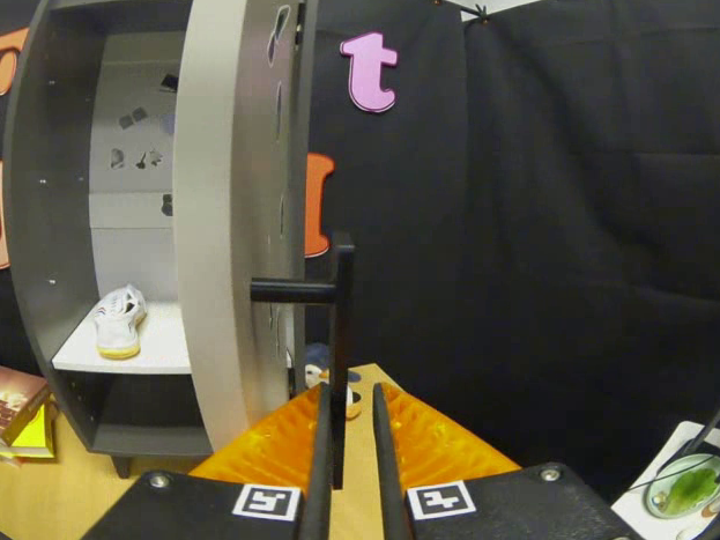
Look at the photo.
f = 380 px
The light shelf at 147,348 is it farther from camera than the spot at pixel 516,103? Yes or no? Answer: No.
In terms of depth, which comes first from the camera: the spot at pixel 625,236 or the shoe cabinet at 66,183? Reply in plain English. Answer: The shoe cabinet at 66,183, by the look of it.
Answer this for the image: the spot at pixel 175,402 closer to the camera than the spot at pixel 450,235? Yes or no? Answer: Yes.
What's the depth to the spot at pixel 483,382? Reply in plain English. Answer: Approximately 109.1 cm.
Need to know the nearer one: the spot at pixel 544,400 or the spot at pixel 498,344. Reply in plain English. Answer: The spot at pixel 544,400 sits closer.
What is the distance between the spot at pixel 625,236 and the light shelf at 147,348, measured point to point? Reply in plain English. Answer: roughly 93.1 cm
